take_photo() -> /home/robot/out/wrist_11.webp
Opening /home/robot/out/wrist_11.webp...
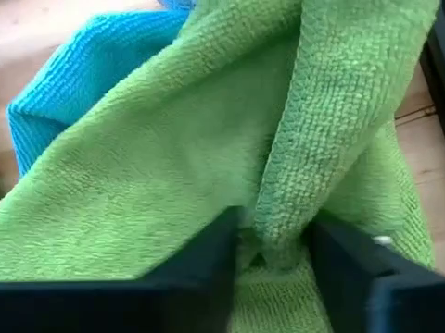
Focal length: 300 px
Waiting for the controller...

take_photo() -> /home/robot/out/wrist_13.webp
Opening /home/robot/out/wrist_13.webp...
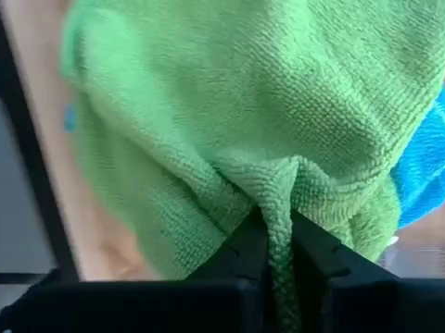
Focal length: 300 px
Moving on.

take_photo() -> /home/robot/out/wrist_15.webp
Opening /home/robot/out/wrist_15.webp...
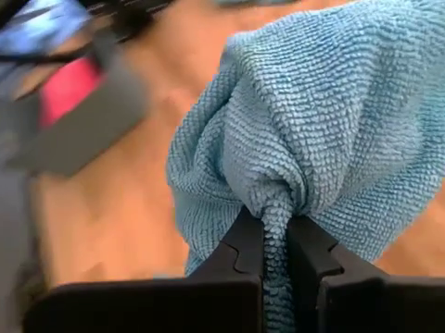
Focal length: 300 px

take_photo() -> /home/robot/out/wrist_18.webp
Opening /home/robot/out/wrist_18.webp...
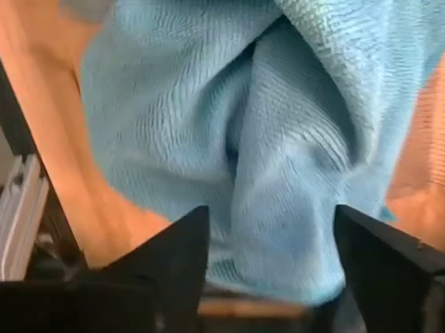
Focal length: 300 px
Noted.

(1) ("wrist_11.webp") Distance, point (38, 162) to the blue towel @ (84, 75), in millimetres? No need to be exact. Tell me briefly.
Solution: About 39 mm apart.
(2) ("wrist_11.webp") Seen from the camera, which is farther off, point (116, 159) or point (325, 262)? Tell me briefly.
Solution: Looks like point (116, 159).
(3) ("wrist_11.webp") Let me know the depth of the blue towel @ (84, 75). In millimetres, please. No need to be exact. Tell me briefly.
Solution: 126 mm or so.
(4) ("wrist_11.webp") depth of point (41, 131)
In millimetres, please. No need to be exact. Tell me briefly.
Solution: Its depth is about 135 mm.
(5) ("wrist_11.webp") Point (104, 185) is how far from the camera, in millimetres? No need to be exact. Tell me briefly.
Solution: Maybe 120 mm.
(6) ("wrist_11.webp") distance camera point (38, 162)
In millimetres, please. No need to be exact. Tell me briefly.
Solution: It's 122 mm away.
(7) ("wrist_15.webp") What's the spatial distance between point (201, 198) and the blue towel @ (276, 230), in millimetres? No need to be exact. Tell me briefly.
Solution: My estimate is 42 mm.
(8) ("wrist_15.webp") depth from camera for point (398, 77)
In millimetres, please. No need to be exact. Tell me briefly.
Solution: 92 mm, roughly.
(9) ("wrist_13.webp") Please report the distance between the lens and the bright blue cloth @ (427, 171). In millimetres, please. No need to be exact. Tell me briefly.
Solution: Its depth is about 123 mm.
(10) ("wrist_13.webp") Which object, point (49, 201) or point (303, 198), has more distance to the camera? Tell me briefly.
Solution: It's point (49, 201).
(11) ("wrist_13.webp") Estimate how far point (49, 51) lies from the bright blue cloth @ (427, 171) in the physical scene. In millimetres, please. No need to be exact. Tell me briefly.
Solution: I'd say 224 mm.
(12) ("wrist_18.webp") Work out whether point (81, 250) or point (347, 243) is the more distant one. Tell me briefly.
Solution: Point (81, 250) is farther.
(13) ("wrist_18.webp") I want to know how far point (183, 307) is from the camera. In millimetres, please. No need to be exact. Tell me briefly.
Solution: 77 mm or so.
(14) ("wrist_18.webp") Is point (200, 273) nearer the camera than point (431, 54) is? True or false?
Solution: True.
